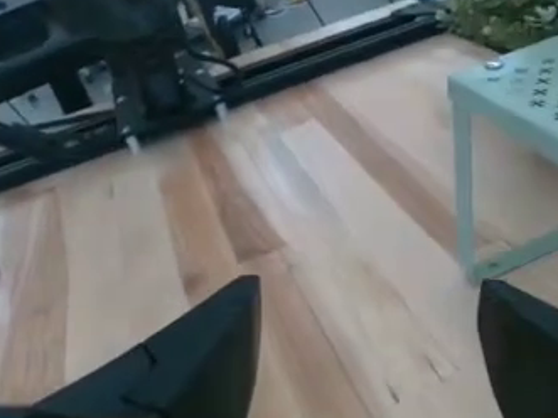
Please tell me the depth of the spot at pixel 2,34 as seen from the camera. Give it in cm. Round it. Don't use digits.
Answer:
Thirty-three centimetres.
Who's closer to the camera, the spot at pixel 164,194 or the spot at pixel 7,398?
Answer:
The spot at pixel 7,398.
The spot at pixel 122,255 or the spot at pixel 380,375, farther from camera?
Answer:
The spot at pixel 122,255.
